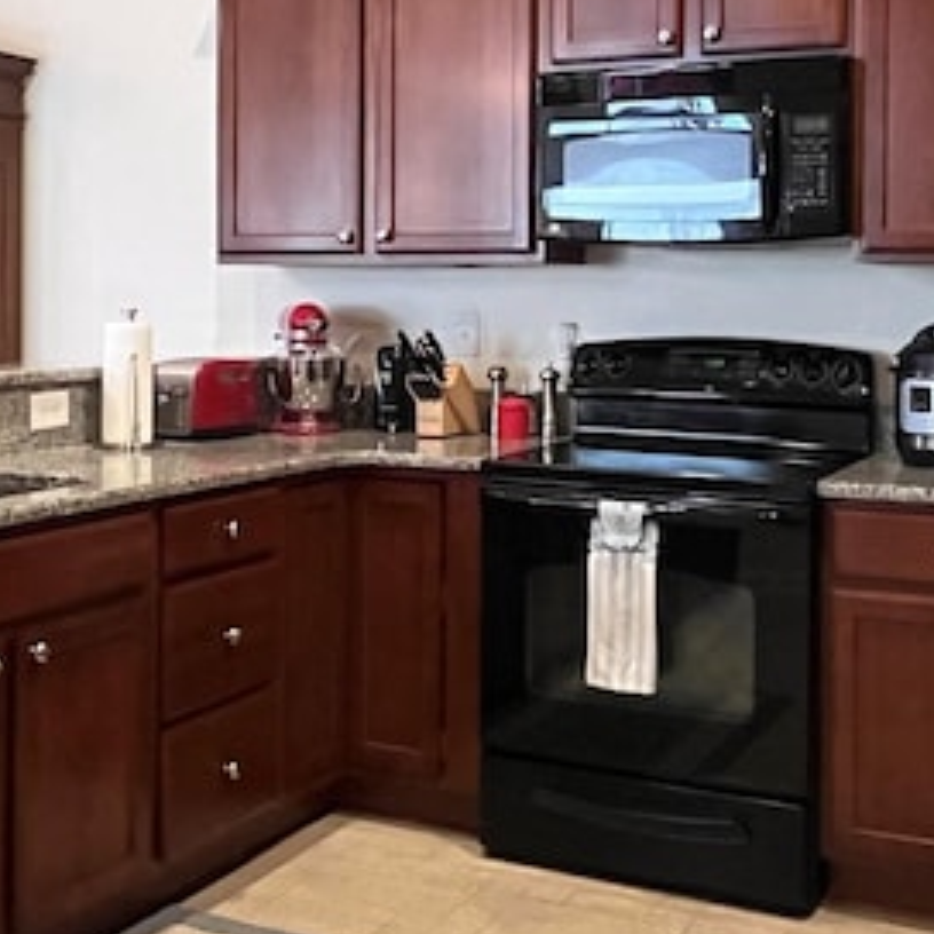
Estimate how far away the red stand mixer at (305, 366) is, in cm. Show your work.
Endpoints: (308, 300), (308, 434)
Actual size ~ 36.6 cm
Size in pixels = 434 - 300 = 134 px
Focal length ~ 1480 px
Depth = focal length * actual size / size in pixels = 1480 * 36.6 / 134 = 404.2 cm
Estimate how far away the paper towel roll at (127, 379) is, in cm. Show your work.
Endpoints: (127, 309), (126, 450)
Actual size ~ 34.1 cm
Size in pixels = sqrt((127 - 126)**2 + (450 - 309)**2) = 141 px
Depth = focal length * actual size / size in pixels = 1480 * 34.1 / 141 = 357.9 cm
